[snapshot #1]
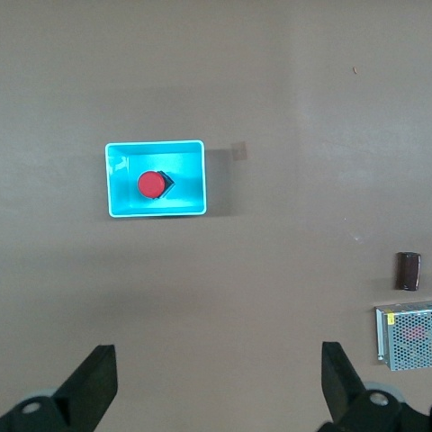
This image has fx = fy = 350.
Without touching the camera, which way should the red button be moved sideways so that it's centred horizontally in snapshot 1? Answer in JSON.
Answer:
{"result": "right"}
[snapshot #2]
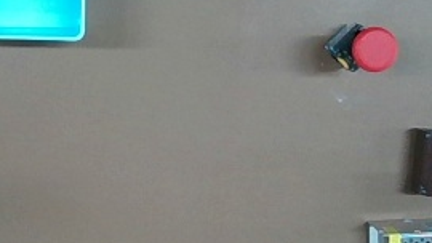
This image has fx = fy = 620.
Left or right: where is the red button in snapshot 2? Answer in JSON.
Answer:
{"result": "right"}
